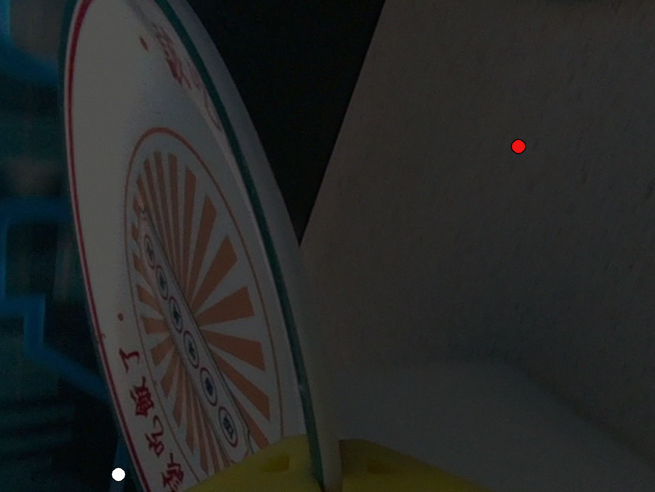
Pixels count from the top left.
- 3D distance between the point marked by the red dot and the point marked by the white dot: 0.63 meters
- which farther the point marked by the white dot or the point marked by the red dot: the point marked by the white dot
